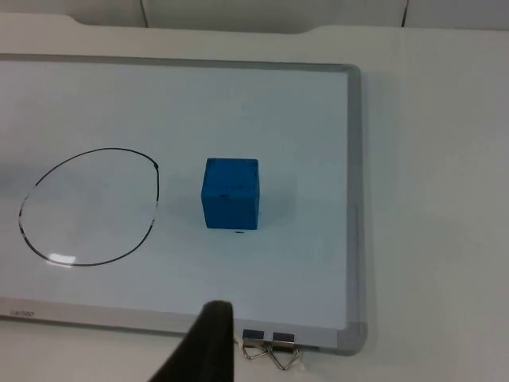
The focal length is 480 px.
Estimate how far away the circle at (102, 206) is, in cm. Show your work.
Real size ≈ 14.2 cm
Opposite edges: (21, 206), (157, 206)
Size in the image = 157 - 21 = 136 px
Distance from the camera = focal length * real size / size in the image = 480 * 14.2 / 136 = 50.1 cm
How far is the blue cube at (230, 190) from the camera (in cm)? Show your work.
Real size ≈ 6.6 cm
Opposite edges: (230, 158), (230, 228)
Size in the image = 228 - 158 = 70 px
Distance from the camera = focal length * real size / size in the image = 480 * 6.6 / 70 = 45.3 cm
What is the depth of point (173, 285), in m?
0.43
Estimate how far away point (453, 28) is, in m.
0.69
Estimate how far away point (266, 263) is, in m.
0.44
